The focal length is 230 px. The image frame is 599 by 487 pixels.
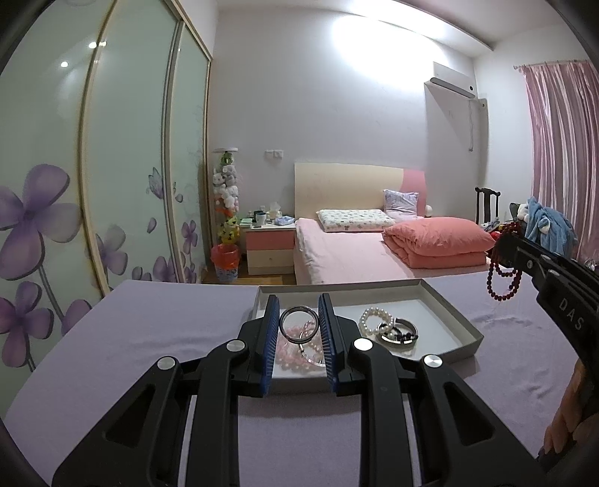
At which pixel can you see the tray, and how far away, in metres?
(442, 300), 0.351 metres

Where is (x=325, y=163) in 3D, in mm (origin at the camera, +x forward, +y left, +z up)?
(2181, -260, 786)

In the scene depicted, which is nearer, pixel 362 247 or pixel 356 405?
pixel 356 405

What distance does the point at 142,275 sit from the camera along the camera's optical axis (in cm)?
105.4

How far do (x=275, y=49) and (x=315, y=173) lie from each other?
1.483 metres

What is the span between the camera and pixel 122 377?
0.653ft

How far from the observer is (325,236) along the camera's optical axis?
1.788 meters

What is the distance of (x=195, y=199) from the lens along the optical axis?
187.5 cm

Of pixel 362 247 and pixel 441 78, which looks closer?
pixel 362 247

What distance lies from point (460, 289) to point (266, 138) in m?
2.129

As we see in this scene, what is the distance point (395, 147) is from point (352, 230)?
45.60 inches

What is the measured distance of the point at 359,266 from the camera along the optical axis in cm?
129.4

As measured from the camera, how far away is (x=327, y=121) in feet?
6.859

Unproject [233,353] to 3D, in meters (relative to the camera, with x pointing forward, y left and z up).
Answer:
(0.071, 0.022, -0.038)

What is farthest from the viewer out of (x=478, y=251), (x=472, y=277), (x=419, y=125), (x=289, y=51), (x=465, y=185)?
(x=465, y=185)

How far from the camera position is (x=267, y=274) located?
213.7 centimetres

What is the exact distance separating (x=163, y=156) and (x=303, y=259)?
118.6cm

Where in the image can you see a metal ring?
(298, 325)

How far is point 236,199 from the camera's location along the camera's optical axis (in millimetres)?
2095
